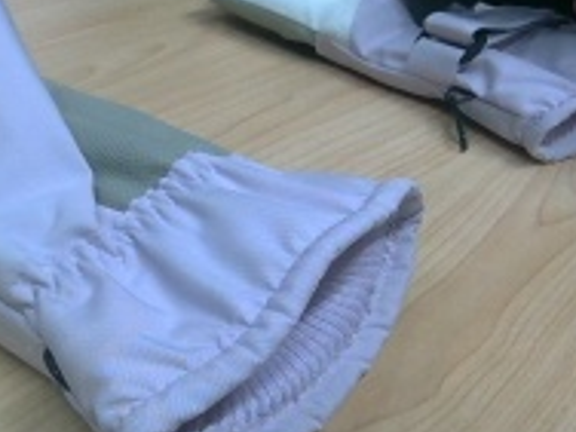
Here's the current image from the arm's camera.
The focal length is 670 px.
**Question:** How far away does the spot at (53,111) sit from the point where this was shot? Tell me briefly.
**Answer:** I'd say 0.198 m.

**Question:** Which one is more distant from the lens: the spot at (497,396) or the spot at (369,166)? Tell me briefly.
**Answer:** I'd go with the spot at (369,166).

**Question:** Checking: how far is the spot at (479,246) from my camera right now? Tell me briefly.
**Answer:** 0.233 m, roughly.

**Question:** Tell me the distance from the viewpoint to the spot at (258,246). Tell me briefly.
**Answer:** Looks like 0.159 m.

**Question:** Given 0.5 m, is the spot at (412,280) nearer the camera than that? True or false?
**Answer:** True

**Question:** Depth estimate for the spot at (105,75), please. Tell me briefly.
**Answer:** Somewhere near 0.328 m.

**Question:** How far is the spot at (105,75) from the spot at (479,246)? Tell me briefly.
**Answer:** Just about 0.200 m.

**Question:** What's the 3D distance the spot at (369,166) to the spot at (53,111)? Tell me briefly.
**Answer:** Just about 0.129 m.

